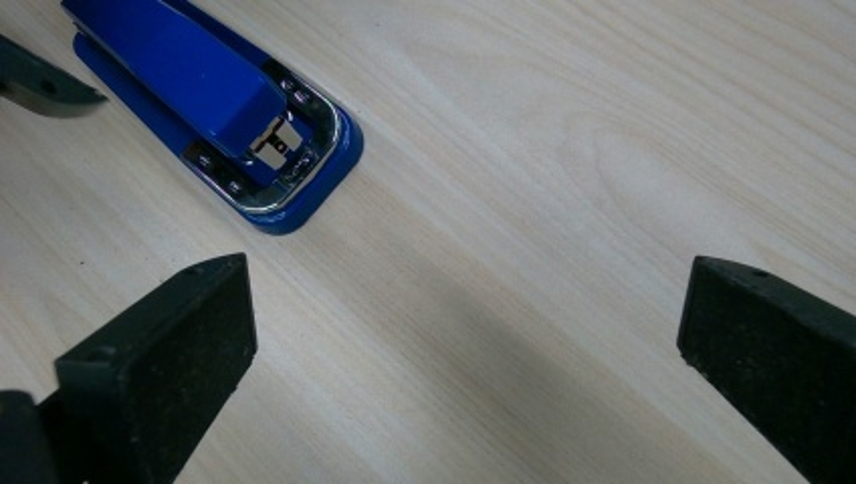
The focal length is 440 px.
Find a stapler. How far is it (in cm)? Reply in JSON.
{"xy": [259, 134], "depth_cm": 12.6}
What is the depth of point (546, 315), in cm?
15.8
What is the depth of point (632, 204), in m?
0.163
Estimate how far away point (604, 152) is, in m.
0.168
